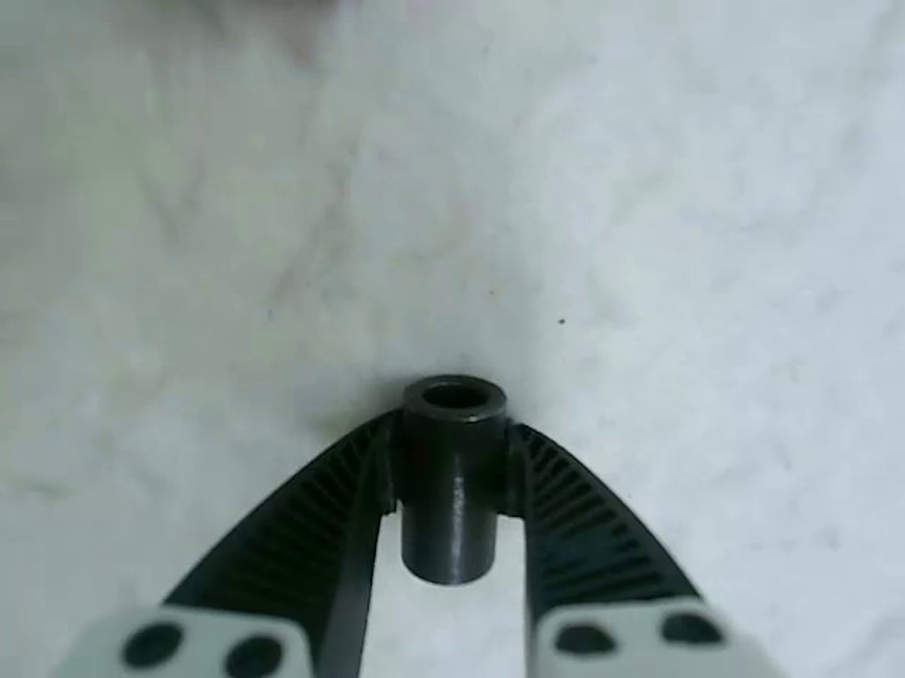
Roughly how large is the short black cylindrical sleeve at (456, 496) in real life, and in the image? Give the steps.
Physical size ≈ 3.8 cm
Edges: (454, 585), (459, 376)
Size in the image = √((459 - 454)² + (585 - 376)²) = 209 px
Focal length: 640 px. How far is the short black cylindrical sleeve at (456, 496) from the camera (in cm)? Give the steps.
Depth = focal length · physical size / size in the image = 640 · 3.8 / 209 = 11.6 cm
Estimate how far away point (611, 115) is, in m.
0.103
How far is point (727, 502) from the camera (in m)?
0.127
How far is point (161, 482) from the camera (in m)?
0.124
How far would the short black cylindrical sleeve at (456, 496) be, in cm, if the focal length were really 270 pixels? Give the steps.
Depth = focal length · physical size / size in the image = 270 · 3.8 / 209 = 4.9 cm
